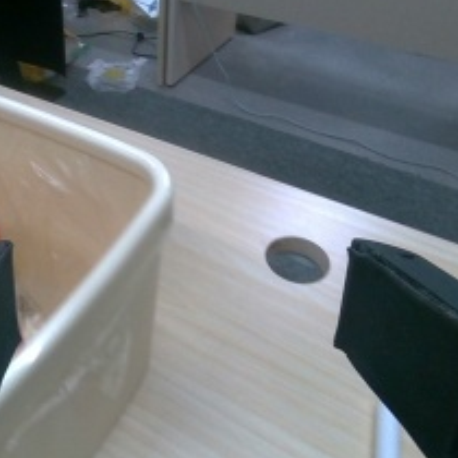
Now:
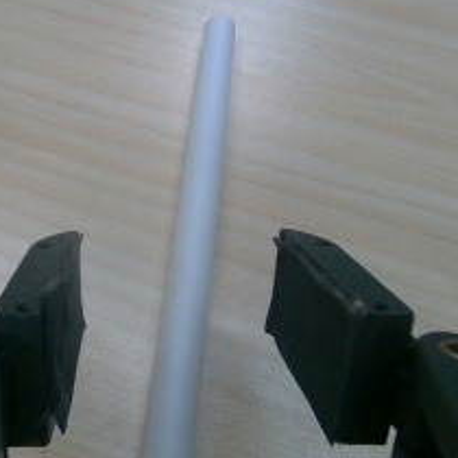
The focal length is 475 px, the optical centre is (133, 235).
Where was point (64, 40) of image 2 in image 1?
[279, 391]
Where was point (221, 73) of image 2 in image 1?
[389, 443]
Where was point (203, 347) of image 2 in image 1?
out of view
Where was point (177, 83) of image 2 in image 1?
[358, 444]
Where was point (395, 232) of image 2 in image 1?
out of view
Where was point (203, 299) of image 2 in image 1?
out of view
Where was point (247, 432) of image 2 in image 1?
out of view
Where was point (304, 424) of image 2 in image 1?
out of view
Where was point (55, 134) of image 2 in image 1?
out of view
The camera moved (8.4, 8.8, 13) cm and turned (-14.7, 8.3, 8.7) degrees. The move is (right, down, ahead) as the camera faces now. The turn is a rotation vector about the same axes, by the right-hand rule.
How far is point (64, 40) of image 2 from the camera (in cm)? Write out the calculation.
In image 1: (279, 391)
Lens distortion: small
Without the rotation = (279, 391) rotated by (14.7, -8.3, -8.7) degrees = (213, 244)
Disparity in y = 244 - 40 = 204 px
Pixels from centre = 244 - 235 = 9 px
Depth = (focal length * move down - pixels from centre * move ahead) / disparity = (475 * 8.8 - 9 * 13) / 204 = (4180 - 117) / 204 = 4063 / 204 = 19.9 cm
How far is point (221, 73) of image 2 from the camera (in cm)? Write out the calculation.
In image 1: (389, 443)
Lens distortion: small
Without the rotation = (389, 443) rotated by (14.7, -8.3, -8.7) degrees = (309, 271)
Disparity in y = 271 - 73 = 198 px
Pixels from centre = 271 - 235 = 36 px
Depth = (focal length * move down - pixels from centre * move ahead) / disparity = (475 * 8.8 - 36 * 13) / 198 = (4180 - 468) / 198 = 3712 / 198 = 18.7 cm
